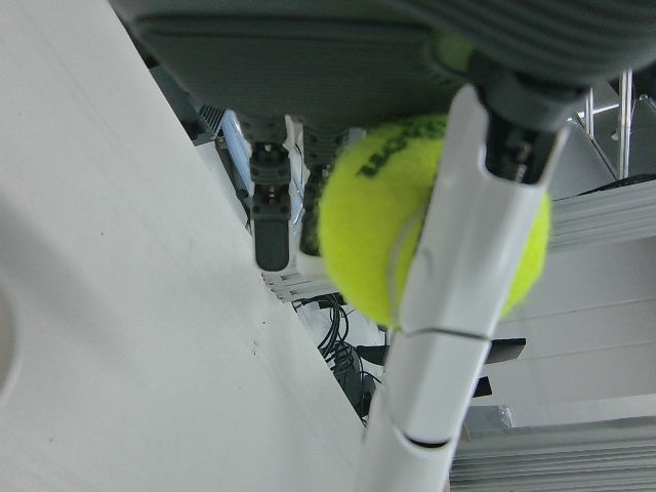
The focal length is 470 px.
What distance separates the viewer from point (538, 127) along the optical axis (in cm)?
7.0

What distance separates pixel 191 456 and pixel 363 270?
0.42m

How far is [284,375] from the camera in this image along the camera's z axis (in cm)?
66.1

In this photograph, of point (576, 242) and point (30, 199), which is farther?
point (576, 242)

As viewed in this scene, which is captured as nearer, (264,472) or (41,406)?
(41,406)

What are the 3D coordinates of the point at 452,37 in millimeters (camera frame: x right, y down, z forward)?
(20, -33, 75)

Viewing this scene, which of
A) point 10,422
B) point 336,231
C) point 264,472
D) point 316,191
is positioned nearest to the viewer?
point 336,231

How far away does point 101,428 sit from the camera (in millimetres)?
358

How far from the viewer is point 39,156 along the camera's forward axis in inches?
13.55

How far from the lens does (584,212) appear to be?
59.0 cm

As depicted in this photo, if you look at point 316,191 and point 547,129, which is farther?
point 316,191

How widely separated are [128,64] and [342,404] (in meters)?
0.65

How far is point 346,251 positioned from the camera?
0.348 feet

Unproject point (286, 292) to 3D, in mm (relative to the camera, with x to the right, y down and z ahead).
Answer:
(-62, 70, 682)

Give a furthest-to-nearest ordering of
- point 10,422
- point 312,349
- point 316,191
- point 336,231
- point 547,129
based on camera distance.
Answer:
point 312,349 → point 10,422 → point 316,191 → point 336,231 → point 547,129

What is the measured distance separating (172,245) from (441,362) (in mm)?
426

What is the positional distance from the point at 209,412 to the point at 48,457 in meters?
0.19

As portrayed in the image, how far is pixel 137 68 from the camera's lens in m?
0.47

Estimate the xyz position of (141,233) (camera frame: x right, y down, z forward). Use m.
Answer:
(-0.172, -0.010, 0.434)

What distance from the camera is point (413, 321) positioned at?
86 millimetres

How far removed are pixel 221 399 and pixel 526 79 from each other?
1.651 ft

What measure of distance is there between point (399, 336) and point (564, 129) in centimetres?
4.6

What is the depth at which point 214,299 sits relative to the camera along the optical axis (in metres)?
0.53
